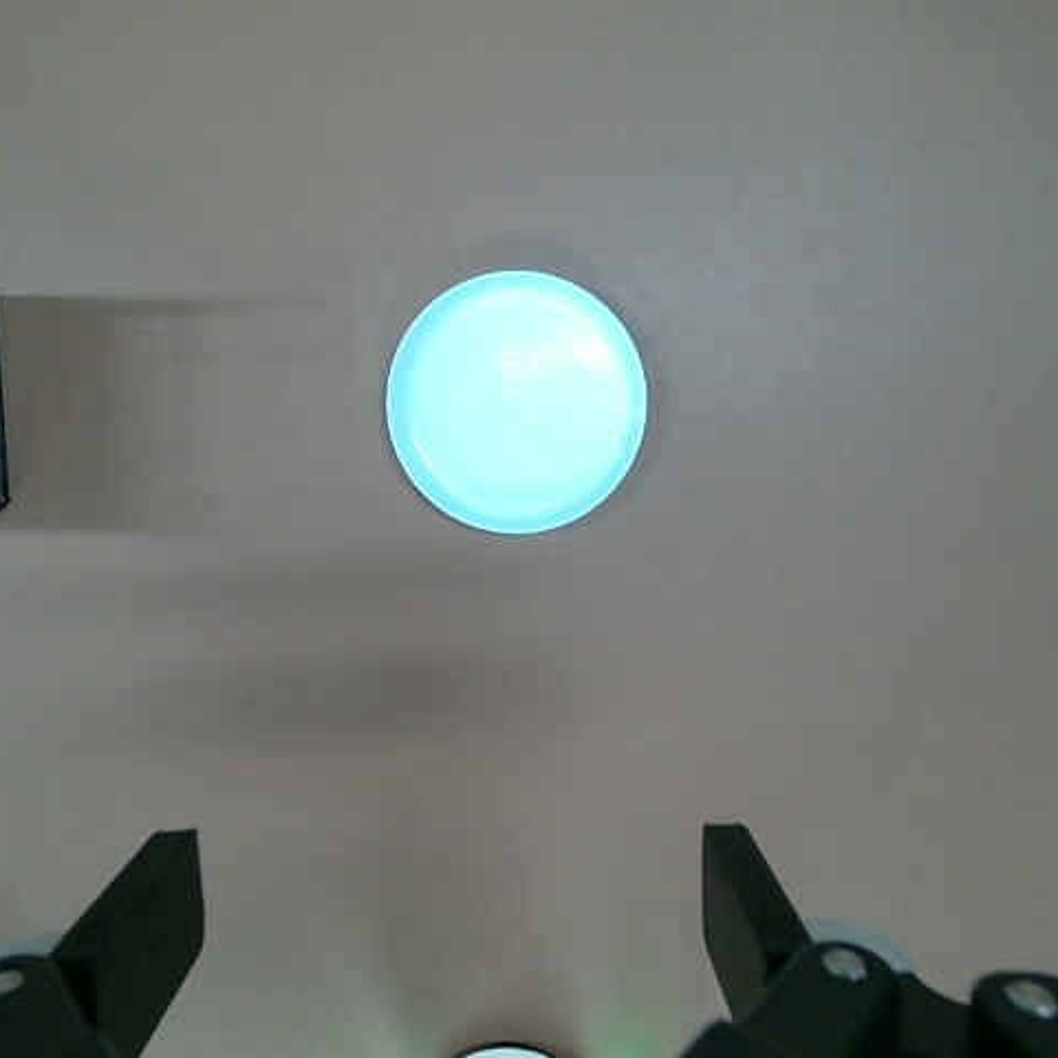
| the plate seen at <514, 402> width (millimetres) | 187 |
